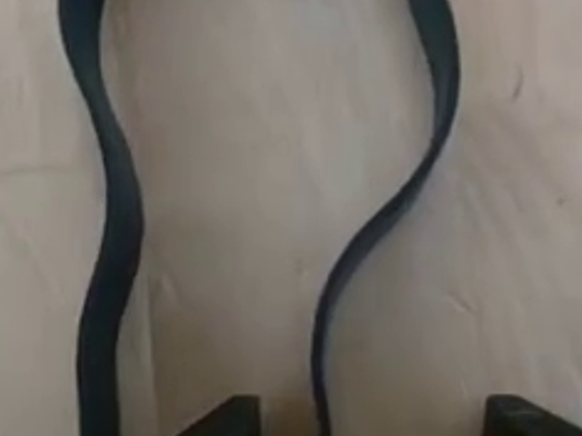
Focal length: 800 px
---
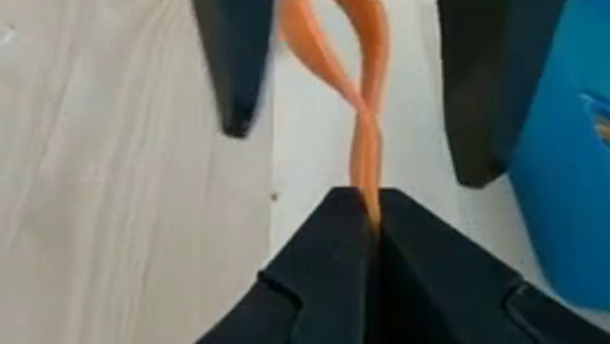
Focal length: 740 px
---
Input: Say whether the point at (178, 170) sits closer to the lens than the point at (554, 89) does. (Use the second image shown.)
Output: yes
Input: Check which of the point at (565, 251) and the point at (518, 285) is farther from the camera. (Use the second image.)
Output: the point at (565, 251)
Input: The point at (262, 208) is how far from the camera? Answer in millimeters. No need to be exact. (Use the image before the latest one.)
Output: 113 mm
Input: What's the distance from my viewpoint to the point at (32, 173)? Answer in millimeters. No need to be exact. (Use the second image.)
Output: 276 mm
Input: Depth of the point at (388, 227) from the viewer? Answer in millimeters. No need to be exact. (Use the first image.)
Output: 110 mm
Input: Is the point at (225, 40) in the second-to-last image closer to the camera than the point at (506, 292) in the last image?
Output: no
